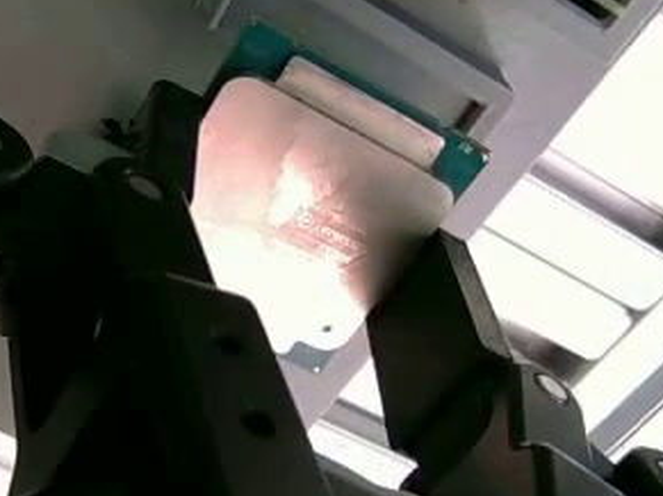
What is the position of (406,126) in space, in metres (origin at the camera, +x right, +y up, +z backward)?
(0.011, 0.019, -0.141)

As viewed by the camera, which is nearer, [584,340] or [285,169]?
[285,169]

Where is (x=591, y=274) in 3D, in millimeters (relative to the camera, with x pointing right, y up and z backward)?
(58, -6, -210)

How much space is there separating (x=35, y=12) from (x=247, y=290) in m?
0.07

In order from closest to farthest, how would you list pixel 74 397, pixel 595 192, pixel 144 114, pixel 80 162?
pixel 74 397, pixel 80 162, pixel 144 114, pixel 595 192

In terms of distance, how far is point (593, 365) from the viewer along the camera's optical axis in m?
0.23

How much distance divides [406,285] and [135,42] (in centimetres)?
6.8

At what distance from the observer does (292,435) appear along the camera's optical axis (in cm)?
8.0

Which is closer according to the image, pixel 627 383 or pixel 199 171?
pixel 199 171

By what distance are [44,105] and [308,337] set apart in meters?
0.07

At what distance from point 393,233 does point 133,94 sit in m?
0.06

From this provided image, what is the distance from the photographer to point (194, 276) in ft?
0.32

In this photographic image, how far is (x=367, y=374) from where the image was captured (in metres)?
0.22

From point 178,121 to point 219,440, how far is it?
0.07m

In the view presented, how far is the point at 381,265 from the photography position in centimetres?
15.2

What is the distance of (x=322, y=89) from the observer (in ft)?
0.45

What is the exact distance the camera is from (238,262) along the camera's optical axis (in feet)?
0.48

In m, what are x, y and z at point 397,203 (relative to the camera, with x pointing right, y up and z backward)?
(0.010, 0.007, -0.146)

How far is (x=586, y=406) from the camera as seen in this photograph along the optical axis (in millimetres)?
231

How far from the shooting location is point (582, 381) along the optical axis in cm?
22.7

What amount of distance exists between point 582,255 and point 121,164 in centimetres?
12.5

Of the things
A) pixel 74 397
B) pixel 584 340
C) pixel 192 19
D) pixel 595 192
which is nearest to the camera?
pixel 74 397
